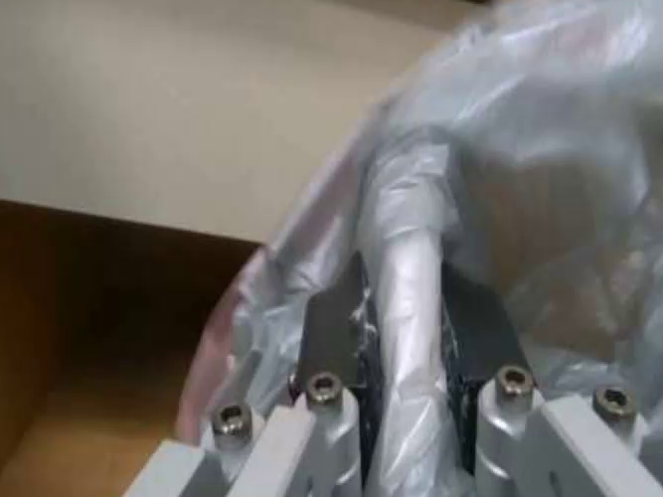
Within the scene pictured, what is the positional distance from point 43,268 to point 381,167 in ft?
1.45

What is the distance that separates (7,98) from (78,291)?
0.956ft

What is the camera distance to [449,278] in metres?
0.13

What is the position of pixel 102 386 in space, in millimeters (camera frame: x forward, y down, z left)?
(533, 112, 245)

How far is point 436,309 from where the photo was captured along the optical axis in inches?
4.59

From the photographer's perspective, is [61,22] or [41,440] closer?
[61,22]

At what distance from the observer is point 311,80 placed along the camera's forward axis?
12.25 inches

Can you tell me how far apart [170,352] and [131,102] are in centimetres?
33.1

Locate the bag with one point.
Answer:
(578, 208)

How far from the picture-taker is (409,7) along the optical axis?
30.0 centimetres

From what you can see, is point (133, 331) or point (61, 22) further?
point (133, 331)

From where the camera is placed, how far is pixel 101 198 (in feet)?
1.07

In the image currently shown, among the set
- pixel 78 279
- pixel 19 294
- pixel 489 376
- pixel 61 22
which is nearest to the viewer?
pixel 489 376

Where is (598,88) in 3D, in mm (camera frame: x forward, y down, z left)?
(135, -35, -78)

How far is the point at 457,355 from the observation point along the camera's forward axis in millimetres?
104

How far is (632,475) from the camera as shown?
7.0 centimetres

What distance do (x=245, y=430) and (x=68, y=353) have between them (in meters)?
0.53

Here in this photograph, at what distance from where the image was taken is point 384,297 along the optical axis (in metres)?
0.12
